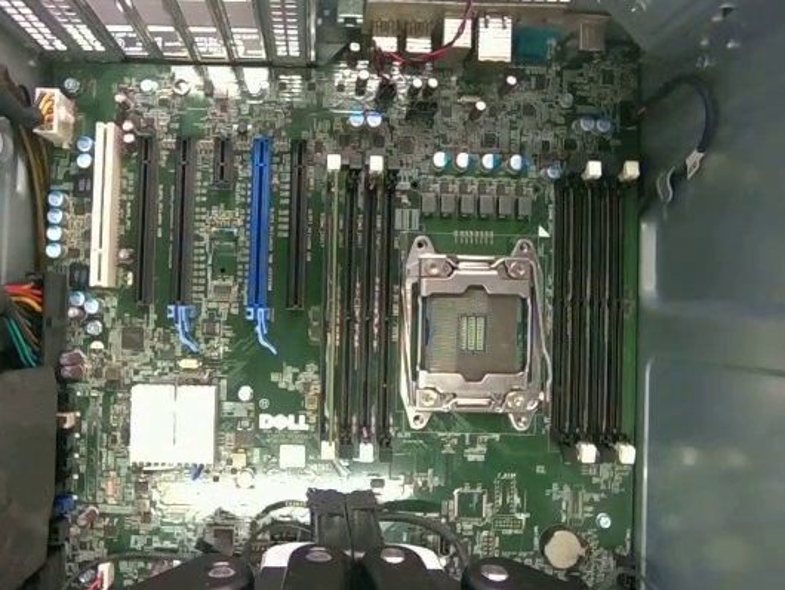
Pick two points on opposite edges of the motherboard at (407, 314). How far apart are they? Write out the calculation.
Real size ≈ 30.4 cm
Opposite edges: (69, 311), (635, 317)
Apparent size = √((635 - 69)² + (317 - 311)²) = 566 px
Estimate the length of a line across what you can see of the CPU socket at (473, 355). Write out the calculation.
Real size ≈ 8.3 cm
Opposite edges: (473, 257), (473, 412)
Apparent size = 412 - 257 = 155 px
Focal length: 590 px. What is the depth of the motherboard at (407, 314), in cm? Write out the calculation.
Distance = focal length · real size / apparent size = 590 · 30.4 / 566 = 31.7 cm
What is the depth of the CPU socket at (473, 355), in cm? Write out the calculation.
Distance = focal length · real size / apparent size = 590 · 8.3 / 155 = 31.6 cm
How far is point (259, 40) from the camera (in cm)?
29.2
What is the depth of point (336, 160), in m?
0.300
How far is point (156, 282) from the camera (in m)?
0.316
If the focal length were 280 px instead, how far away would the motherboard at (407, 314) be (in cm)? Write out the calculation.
Distance = focal length · real size / apparent size = 280 · 30.4 / 566 = 15.0 cm
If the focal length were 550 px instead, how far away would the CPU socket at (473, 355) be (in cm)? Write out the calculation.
Distance = focal length · real size / apparent size = 550 · 8.3 / 155 = 29.5 cm
